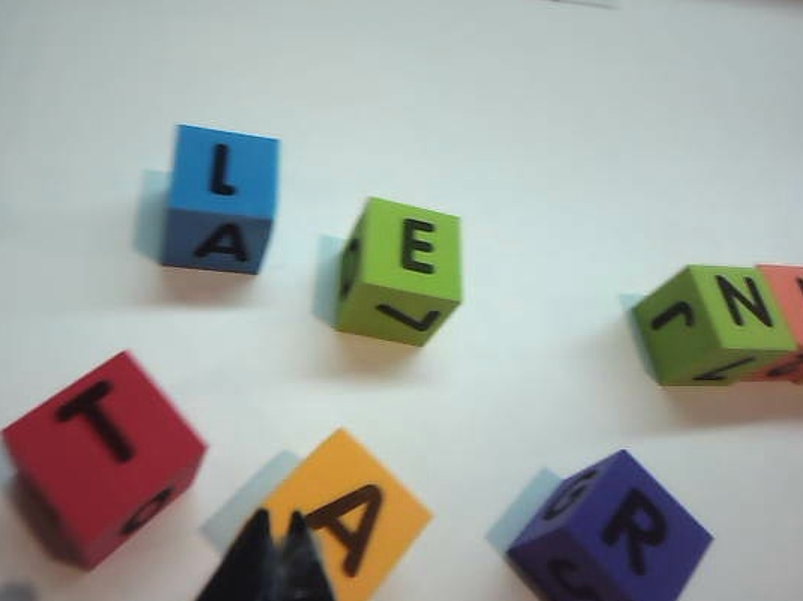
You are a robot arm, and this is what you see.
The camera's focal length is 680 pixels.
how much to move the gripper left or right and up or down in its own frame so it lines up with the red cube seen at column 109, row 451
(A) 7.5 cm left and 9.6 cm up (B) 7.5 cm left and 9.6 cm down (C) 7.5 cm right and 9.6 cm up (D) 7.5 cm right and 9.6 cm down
B
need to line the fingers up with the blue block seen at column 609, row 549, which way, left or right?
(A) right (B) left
A
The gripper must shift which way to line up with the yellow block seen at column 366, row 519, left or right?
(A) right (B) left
A
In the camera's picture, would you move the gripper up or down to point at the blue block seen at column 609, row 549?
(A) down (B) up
A
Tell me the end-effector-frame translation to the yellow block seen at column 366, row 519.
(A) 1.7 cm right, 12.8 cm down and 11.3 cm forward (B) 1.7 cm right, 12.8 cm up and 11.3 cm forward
A
